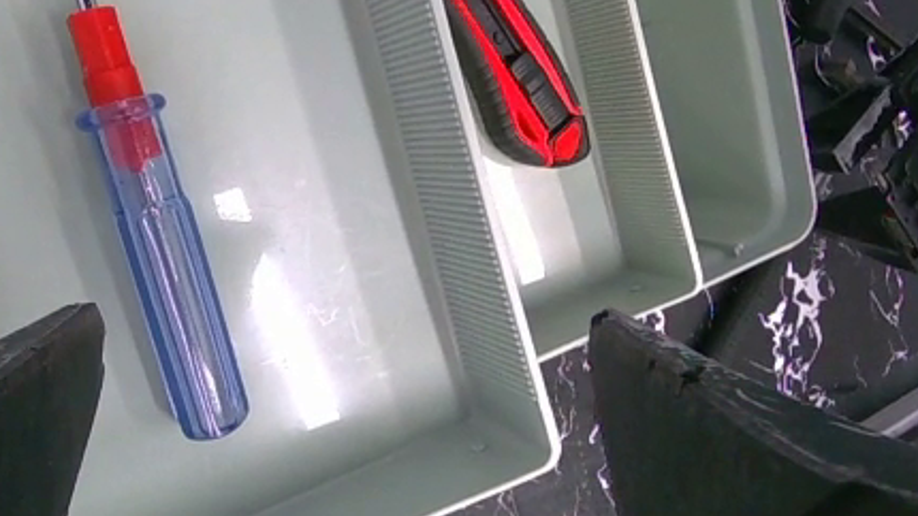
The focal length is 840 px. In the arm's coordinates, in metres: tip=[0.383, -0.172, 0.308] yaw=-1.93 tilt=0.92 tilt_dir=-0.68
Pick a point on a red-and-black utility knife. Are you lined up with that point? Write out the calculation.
Red-and-black utility knife: at (502, 28)
Where the gripper would land, going straight down: (220, 280)
Error right in the picture ≈ 0.125 m
Error up in the picture ≈ 0.093 m
Picture right, in the arm's axes = (cos(yaw), sin(yaw)) = (cos(-1.93), sin(-1.93)) = (-0.352, -0.936)
Picture up, in the arm's axes = (-sin(yaw), cos(yaw)) = (0.936, -0.352)
Move = error right × picture right + error up × picture up = 0.125 × (-0.352, -0.936) + 0.093 × (0.936, -0.352) = (0.043, -0.150) m
New position = tip + move = (0.383, -0.172) + (0.043, -0.150) = (0.426, -0.322) m
Distance to move = √(0.043² + (-0.150)²) = 0.156 m
Lined up (within 0.02 m)? 0.156 ≥ 0.02, so no
